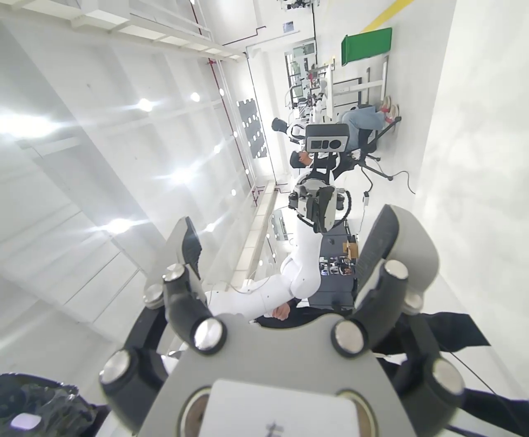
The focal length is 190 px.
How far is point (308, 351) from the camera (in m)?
0.054
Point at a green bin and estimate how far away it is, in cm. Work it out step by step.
Pixel: (368, 44)
Endpoints: (341, 51), (390, 42)
Span in pixels = √((390 − 341)² + (51 − 42)²) = 50 px
Real span ≈ 49.6 cm
Distance = focal length × real span ÷ span in pixels = 190 × 49.6 ÷ 50 = 188.5 cm
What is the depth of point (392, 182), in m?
2.219
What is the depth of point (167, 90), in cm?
439.2
